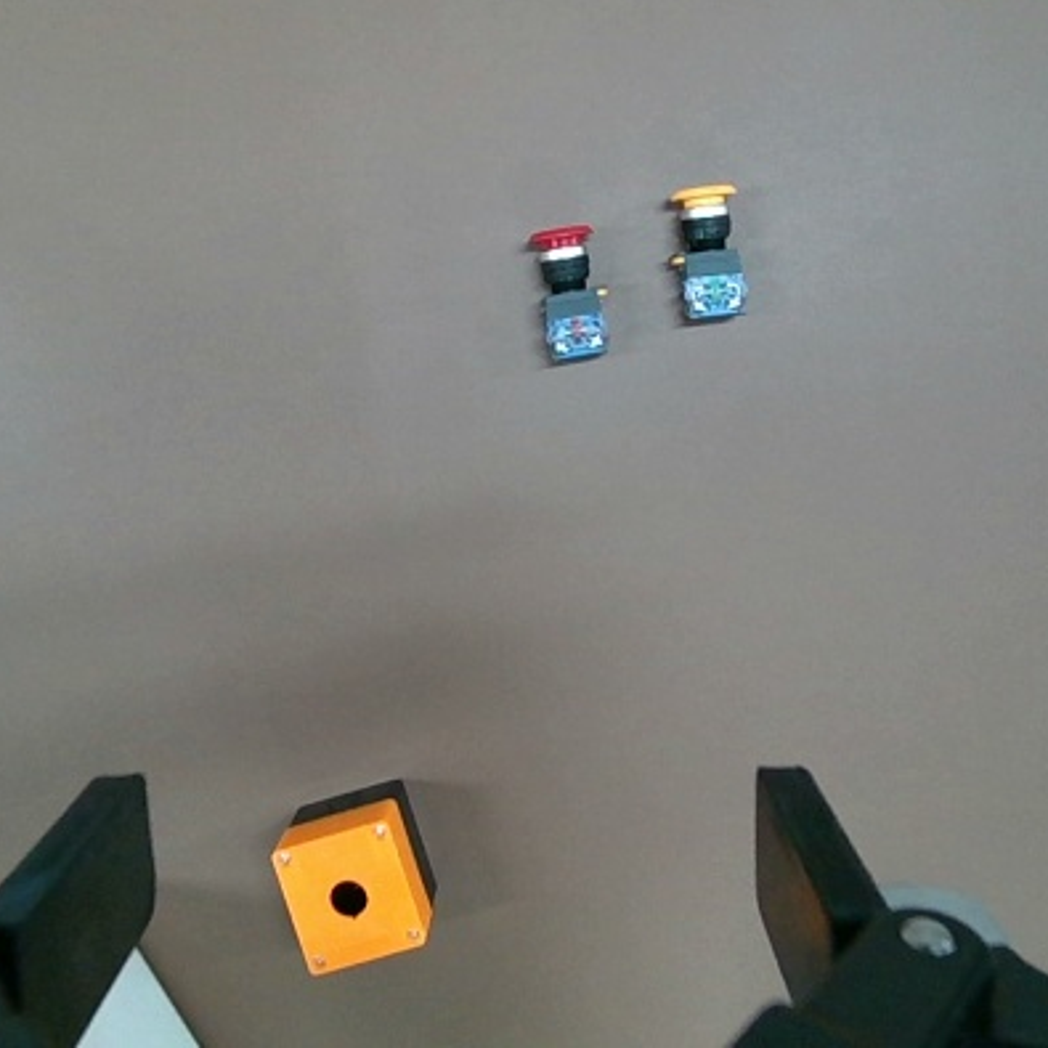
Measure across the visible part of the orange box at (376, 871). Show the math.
True size ≈ 8.3 cm
Edge pixels: (286, 899), (426, 857)
Apparent size = √((426 − 286)² + (899 − 857)²) = 146 px
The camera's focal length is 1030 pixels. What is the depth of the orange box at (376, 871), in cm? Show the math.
Distance = focal length × true size ÷ apparent size = 1030 × 8.3 ÷ 146 = 58.6 cm
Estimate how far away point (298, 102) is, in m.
0.63
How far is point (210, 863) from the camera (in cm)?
65.6
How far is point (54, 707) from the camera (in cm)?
65.4
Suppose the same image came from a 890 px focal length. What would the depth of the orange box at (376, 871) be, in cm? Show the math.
Distance = focal length × true size ÷ apparent size = 890 × 8.3 ÷ 146 = 50.6 cm
